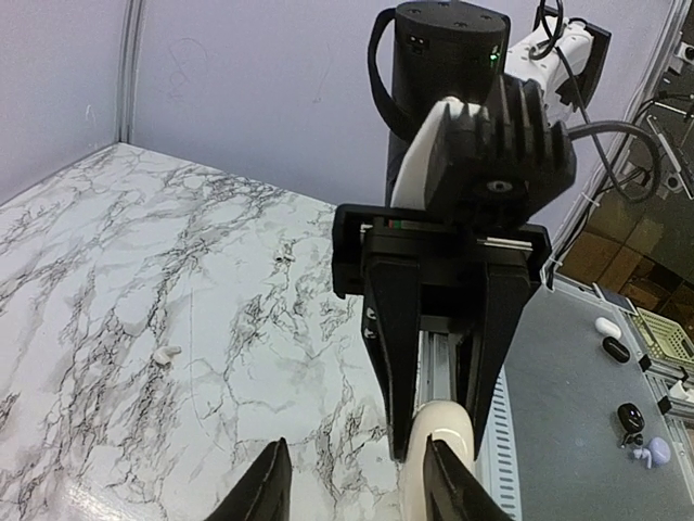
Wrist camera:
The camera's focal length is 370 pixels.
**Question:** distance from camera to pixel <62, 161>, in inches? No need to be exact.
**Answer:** 22 inches

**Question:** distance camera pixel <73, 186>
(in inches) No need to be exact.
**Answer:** 20 inches

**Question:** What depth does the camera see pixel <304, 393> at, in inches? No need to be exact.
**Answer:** 14 inches

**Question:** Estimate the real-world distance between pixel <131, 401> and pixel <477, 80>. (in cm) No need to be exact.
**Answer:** 36 centimetres

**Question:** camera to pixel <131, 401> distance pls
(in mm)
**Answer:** 282 millimetres

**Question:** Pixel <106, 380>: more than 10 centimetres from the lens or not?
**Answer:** yep

